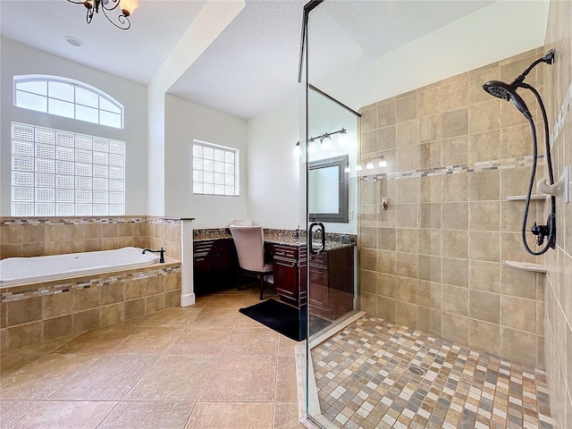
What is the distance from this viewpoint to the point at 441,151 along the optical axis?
2.02 metres

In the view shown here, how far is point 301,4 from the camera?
1874 millimetres

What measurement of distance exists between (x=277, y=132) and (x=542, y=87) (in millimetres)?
2820

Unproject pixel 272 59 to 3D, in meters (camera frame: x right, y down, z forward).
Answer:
(-0.15, -1.70, 2.55)

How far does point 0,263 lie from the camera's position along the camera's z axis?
7.99 ft

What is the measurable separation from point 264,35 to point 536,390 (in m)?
3.35

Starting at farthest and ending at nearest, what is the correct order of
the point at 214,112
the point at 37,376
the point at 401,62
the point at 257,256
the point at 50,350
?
the point at 214,112
the point at 257,256
the point at 401,62
the point at 50,350
the point at 37,376

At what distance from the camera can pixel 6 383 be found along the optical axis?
4.99 ft

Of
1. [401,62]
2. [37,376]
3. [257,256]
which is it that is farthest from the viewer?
[257,256]

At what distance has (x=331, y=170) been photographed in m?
2.62

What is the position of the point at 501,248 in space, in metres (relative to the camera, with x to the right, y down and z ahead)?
(1.63, 0.26, 1.76)

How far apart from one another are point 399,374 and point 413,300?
0.78 meters

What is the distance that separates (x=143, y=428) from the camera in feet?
4.00

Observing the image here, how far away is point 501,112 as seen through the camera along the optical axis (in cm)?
174

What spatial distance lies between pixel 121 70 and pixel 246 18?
2.37 metres

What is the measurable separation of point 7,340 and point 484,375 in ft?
11.7

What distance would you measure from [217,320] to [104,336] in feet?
3.28

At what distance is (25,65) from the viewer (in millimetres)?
2773

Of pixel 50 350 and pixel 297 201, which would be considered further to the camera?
pixel 297 201

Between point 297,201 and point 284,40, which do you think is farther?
point 297,201

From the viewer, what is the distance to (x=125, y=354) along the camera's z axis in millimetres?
1876

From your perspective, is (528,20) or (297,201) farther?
(297,201)

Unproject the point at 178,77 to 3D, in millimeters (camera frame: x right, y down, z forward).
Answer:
(-1313, -1672, 2842)
